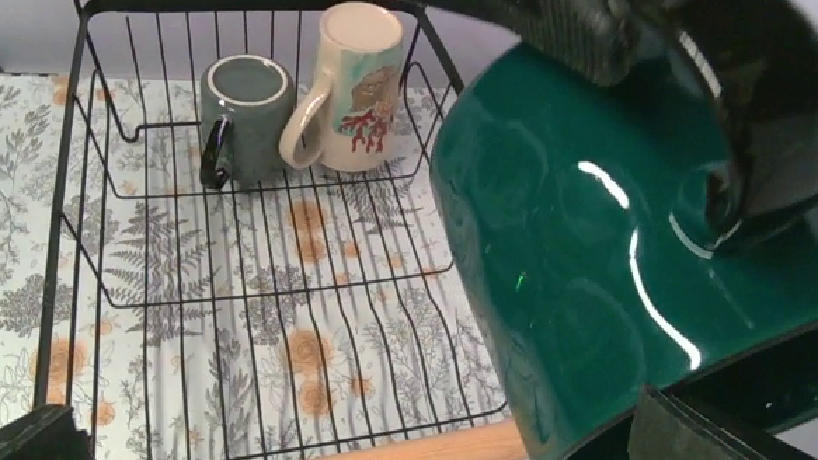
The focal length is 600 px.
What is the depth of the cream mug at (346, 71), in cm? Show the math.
Actual size ≈ 15.8 cm
Endpoints: (331, 169), (358, 1)
Apparent size = √((358 - 331)² + (169 - 1)²) = 170 px
Distance from the camera = focal length × actual size / apparent size = 600 × 15.8 / 170 = 55.8 cm
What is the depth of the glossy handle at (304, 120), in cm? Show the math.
Actual size ≈ 7.4 cm
Endpoints: (297, 168), (309, 91)
Apparent size = √((309 - 297)² + (168 - 91)²) = 78 px
Distance from the camera = focal length × actual size / apparent size = 600 × 7.4 / 78 = 56.9 cm
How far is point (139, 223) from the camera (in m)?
0.56
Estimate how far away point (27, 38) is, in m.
0.70
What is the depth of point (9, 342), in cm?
47.5
